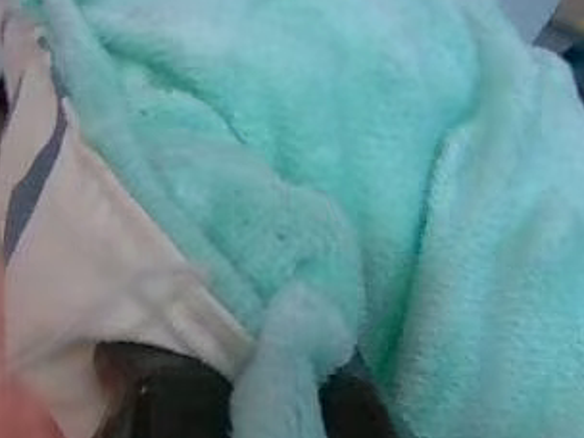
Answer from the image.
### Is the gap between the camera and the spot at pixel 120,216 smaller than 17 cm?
Yes

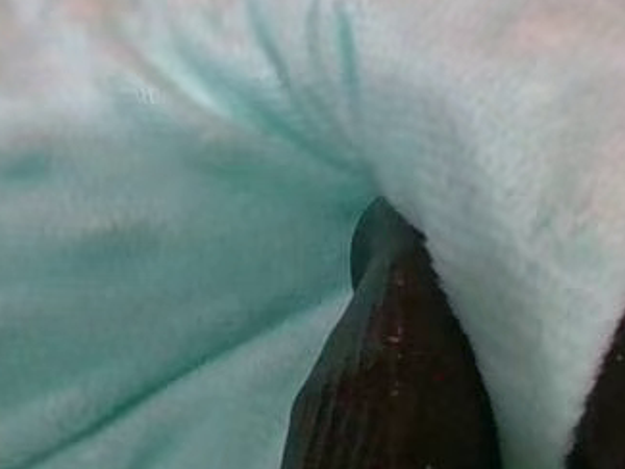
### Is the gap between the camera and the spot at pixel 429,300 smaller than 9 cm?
Yes

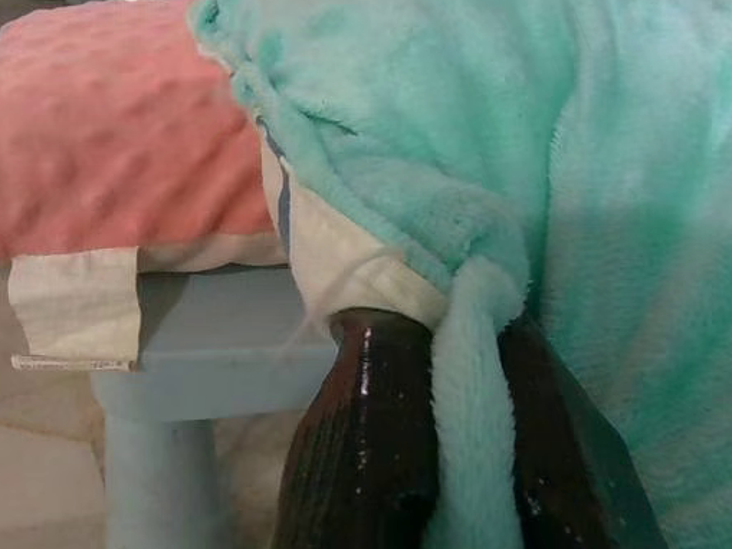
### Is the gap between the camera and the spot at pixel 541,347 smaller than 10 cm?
Yes

